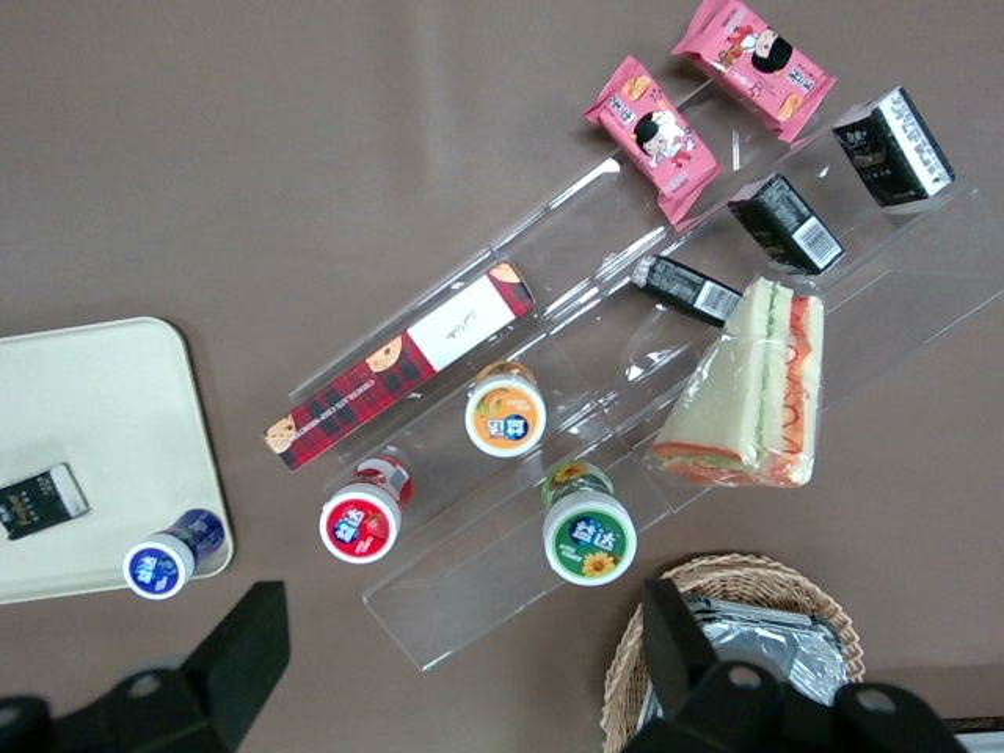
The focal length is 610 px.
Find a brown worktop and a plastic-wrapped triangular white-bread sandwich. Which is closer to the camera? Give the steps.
Brown worktop: pixel (236, 174), depth ≈ 54.7 cm
Plastic-wrapped triangular white-bread sandwich: pixel (750, 392), depth ≈ 34.1 cm
Comparison: 34.1 < 54.7
Answer: plastic-wrapped triangular white-bread sandwich
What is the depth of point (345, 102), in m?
0.534
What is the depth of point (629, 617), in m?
0.618
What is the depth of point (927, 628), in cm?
61.4
